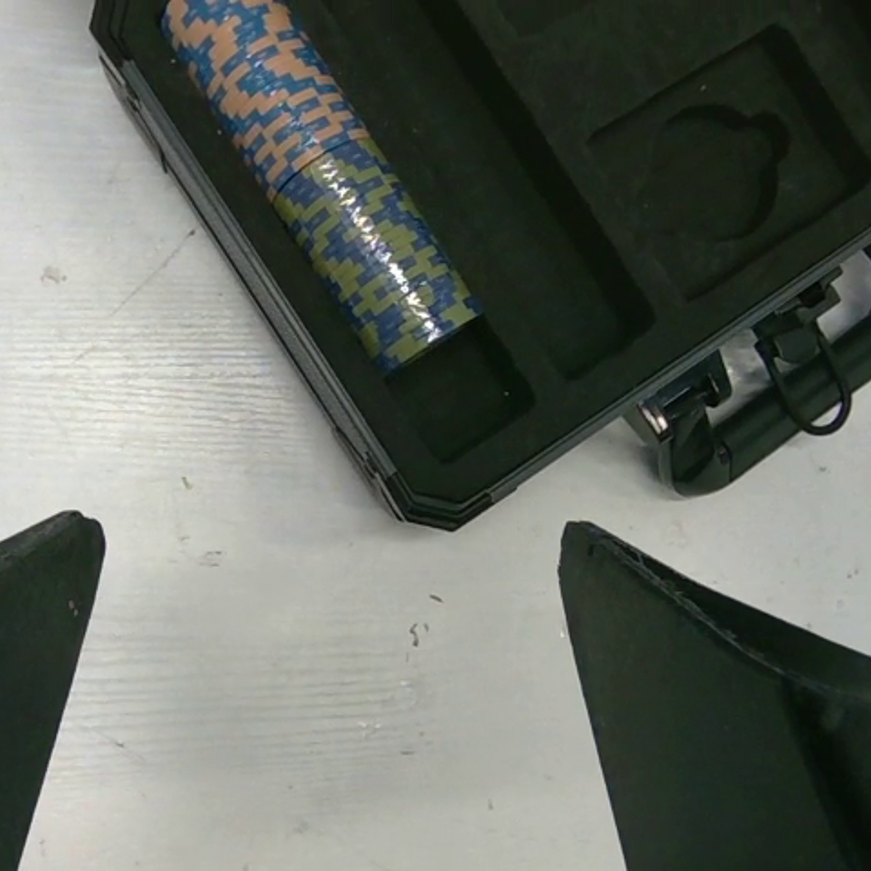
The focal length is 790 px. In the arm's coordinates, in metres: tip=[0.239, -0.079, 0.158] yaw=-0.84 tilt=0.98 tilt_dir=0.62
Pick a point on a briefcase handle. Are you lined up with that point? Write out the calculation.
Briefcase handle: pixel (786, 391)
Spot straight below the gripper: (279, 522)
Gap right in the picture ≈ 0.193 m
Gap up in the picture ≈ 0.050 m
Picture right, in the arm's axes = (cos(yaw), sin(yaw)) = (cos(-0.84), sin(-0.84)) = (0.667, -0.745)
Picture up, in the arm's axes = (-sin(yaw), cos(yaw)) = (0.745, 0.667)
Move = gap right × picture right + gap up × picture up = 0.193 × (0.667, -0.745) + 0.050 × (0.745, 0.667) = (0.166, -0.110) m
Goal = tip + move = (0.239, -0.079) + (0.166, -0.110) = (0.405, -0.189) m
Length of the move = √(0.166² + (-0.110)²) = 0.199 m
Lined up (within 0.02 m)? 0.199 ≥ 0.02, so no
